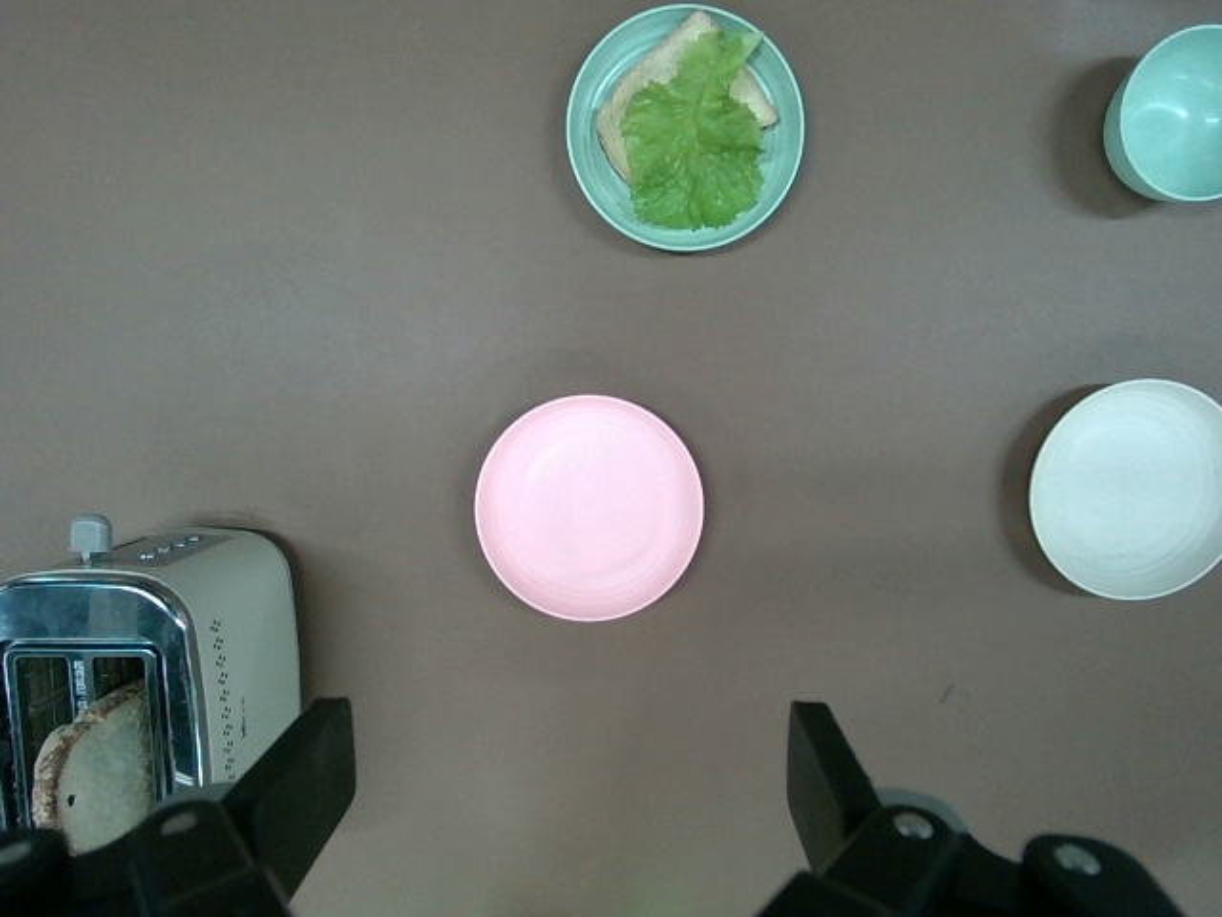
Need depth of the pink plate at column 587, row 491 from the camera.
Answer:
It's about 66.4 cm away.
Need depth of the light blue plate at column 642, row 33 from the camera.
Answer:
It's about 61.3 cm away.
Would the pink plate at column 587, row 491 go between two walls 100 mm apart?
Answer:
no
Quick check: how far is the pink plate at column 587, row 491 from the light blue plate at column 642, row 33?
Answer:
Roughly 39.0 cm in a straight line.
